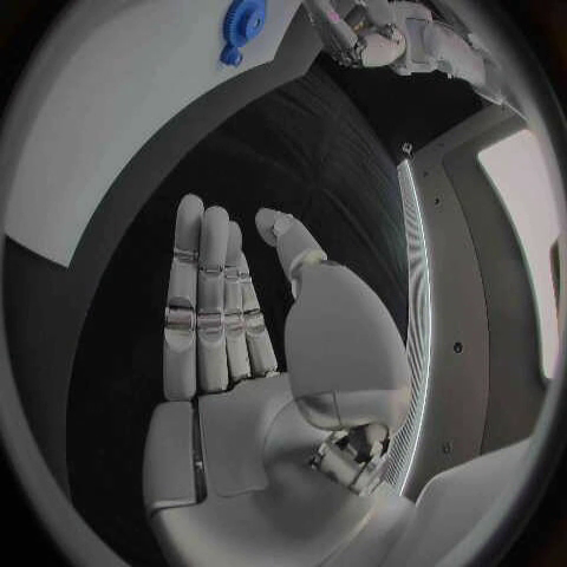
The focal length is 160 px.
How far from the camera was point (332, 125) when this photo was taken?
109.7 cm

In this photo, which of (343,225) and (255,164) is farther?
(343,225)

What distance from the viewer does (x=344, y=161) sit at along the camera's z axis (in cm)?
109.7

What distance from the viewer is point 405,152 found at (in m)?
1.950

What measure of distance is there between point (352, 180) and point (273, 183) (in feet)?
2.605

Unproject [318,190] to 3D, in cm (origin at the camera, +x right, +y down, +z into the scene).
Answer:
(23.3, -44.0, 88.1)

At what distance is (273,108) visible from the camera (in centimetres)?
75.3

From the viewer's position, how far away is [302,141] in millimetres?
864

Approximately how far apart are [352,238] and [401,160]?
2.565 meters

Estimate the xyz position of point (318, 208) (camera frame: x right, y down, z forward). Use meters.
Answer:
(0.222, -0.339, 0.860)

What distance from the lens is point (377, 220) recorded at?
125.5 centimetres

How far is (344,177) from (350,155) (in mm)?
329

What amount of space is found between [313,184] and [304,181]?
0.238 feet

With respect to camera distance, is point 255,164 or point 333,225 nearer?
point 255,164

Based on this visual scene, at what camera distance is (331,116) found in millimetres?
1121

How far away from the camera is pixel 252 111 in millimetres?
668

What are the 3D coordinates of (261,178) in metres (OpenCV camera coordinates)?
(-0.081, -0.380, 0.672)

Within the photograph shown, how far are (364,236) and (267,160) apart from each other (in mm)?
824

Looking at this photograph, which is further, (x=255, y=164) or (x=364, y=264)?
(x=364, y=264)

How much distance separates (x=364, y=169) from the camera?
4.197ft

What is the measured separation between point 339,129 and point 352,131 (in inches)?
12.20
